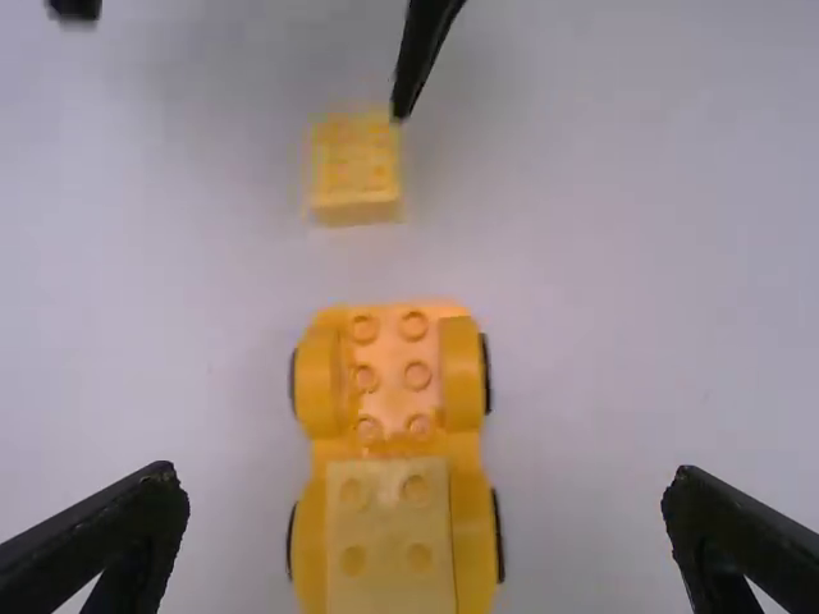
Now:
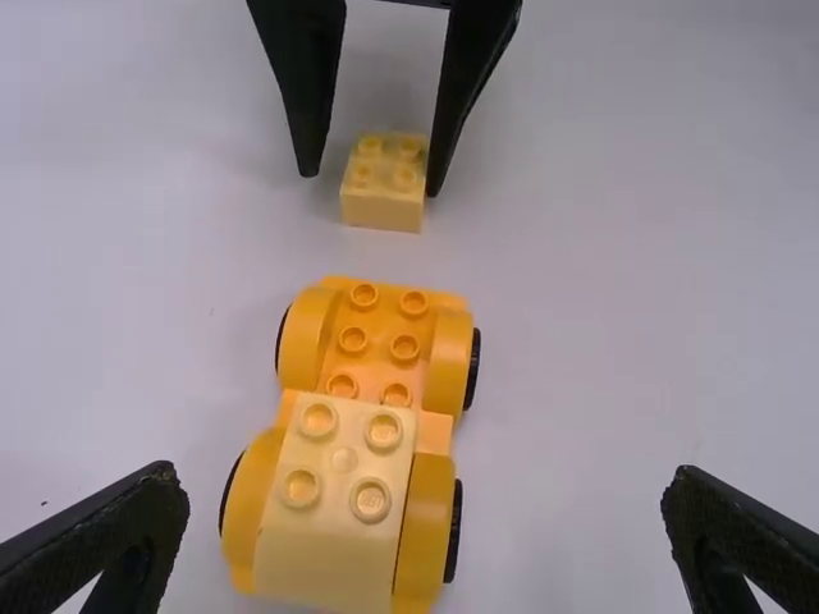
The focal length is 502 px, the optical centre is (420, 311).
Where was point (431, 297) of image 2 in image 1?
[430, 311]
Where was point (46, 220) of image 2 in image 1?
[15, 292]
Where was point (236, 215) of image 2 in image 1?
[207, 242]
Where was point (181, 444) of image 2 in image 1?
[226, 499]
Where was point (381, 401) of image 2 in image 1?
[407, 436]
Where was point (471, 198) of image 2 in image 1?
[449, 166]
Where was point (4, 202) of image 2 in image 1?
out of view
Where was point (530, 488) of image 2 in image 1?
[560, 472]
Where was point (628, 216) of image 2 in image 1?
[621, 151]
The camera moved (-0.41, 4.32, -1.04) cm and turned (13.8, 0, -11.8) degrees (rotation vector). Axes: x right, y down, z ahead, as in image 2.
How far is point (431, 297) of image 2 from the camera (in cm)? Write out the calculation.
In image 1: (430, 311)
Lens distortion: small
With the camera's turn undone = (430, 311) rotated by (-13.8, 0, 11.8) degrees = (417, 436)
Parallax in y = 436 − 297 = 139 px
Pixels from centre = 436 − 311 = 125 px
Depth = (focal length × move down − pixels from centre × move ahead) ÷ parallax = (502 × 4.32 − 125 × (-1.04)) ÷ 139 = (2168.64 − (-130)) ÷ 139 = 2298.64 ÷ 139 = 16.5 cm
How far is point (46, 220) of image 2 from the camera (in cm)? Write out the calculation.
In image 1: (15, 292)
Lens distortion: small
With the camera's turn undone = (15, 292) rotated by (-13.8, 0, 11.8) degrees = (15, 330)
Parallax in y = 330 − 220 = 110 px
Pixels from centre = 330 − 311 = 19 px
Depth = (focal length × move down − pixels from centre × move ahead) ÷ parallax = (502 × 4.32 − 19 × (-1.04)) ÷ 110 = (2168.64 − (-19.76)) ÷ 110 = 2188.4 ÷ 110 = 19.9 cm
